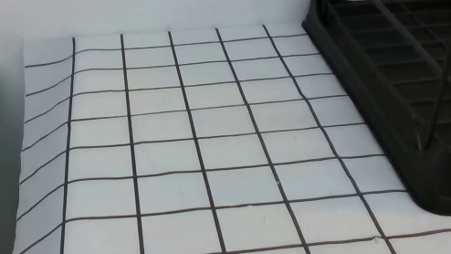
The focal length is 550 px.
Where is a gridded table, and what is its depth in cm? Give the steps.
Pixel: (173, 218)
Edges: (18, 214), (425, 212)
Size in pixels = sqrt((425 - 18)^2 + (214 - 212)^2) = 407 px
Real size: about 29.4 cm
Depth = focal length * real size / size in pixels = 550 * 29.4 / 407 = 39.7 cm
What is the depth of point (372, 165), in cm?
43.6
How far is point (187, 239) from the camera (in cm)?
37.9
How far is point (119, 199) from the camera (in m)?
0.407
